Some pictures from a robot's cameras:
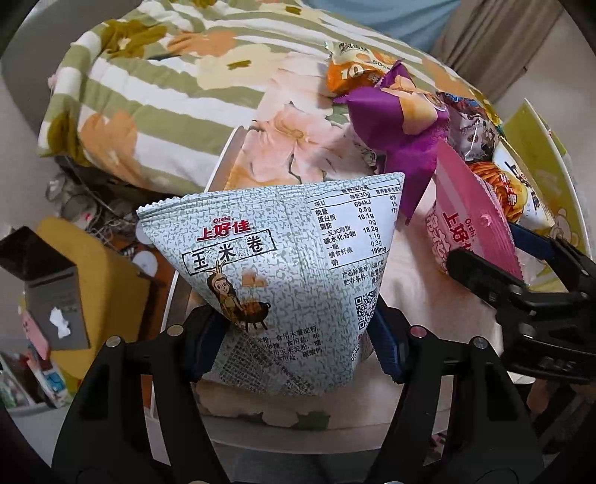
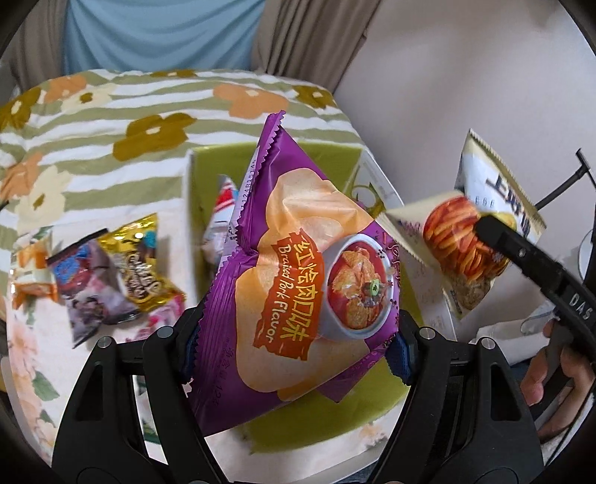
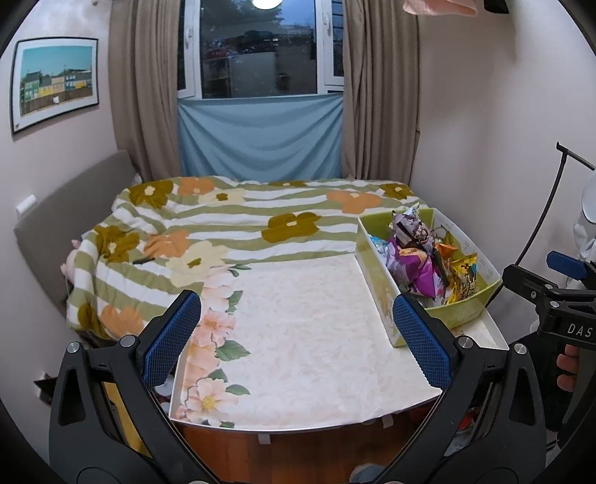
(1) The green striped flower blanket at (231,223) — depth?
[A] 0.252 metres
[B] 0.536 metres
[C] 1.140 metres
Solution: C
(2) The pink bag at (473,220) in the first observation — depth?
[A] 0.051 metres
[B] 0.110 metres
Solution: B
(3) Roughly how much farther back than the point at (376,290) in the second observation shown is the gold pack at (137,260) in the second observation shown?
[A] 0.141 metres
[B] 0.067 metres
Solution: A
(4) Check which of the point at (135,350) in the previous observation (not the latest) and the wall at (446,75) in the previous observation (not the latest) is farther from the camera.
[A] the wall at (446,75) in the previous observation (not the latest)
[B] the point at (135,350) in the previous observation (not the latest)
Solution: A
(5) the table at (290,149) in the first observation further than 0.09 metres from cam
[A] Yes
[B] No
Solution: A
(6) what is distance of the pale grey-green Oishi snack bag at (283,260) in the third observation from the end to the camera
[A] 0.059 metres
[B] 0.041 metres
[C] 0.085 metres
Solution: C
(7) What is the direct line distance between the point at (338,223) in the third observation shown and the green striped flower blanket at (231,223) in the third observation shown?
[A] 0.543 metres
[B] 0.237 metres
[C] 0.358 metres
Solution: A
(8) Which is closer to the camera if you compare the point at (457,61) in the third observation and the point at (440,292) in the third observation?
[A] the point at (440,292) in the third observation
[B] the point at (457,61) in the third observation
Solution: A
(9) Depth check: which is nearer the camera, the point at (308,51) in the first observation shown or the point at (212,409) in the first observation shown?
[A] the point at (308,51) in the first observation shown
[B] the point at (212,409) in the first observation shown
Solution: B
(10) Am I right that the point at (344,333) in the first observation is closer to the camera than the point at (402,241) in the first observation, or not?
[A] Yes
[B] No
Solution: A
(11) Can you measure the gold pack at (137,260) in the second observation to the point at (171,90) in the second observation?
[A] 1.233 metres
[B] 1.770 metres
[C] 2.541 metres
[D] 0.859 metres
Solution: D
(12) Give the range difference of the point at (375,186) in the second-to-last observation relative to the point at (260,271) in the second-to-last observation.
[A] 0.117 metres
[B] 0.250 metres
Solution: B
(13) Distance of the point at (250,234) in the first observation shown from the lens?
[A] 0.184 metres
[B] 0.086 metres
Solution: B
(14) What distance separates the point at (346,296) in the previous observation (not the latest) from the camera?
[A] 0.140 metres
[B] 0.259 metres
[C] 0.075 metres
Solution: C
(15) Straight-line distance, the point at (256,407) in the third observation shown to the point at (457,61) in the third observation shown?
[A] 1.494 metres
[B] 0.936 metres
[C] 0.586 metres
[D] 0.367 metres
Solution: A
